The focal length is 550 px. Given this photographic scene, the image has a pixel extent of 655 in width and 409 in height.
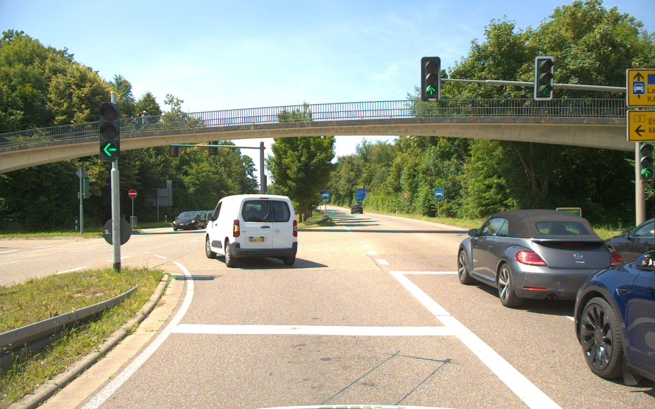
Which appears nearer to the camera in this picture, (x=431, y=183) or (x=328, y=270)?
(x=328, y=270)

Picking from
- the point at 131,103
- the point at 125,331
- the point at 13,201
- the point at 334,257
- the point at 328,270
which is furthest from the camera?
the point at 131,103

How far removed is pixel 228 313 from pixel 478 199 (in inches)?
1474

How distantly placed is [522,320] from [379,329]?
217 centimetres

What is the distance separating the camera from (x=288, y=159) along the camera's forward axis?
4238cm

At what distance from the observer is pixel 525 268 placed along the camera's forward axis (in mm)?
8200

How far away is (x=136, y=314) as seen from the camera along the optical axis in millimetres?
7497

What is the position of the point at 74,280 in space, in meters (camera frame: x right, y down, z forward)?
(-4.81, 1.41, 10.24)

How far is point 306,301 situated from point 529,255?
3688mm

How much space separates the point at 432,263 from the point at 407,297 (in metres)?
6.05

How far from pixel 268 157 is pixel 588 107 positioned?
2333 cm

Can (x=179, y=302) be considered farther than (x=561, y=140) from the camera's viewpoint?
No

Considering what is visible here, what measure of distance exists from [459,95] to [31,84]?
1628 inches

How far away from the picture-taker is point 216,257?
16.3m

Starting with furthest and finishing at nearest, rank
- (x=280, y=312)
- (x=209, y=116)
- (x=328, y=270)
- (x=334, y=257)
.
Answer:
(x=209, y=116)
(x=334, y=257)
(x=328, y=270)
(x=280, y=312)

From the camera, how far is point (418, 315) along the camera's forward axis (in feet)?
25.8

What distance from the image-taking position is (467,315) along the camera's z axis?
25.6ft

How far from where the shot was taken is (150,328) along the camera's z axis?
6.95 meters

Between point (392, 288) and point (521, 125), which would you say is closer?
point (392, 288)

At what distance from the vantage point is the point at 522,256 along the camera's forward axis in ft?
27.0

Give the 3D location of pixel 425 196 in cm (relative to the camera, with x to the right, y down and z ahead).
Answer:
(1032, -47, 6157)

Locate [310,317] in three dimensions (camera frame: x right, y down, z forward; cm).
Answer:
(-31, 155, 772)

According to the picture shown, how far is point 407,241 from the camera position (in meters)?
24.2
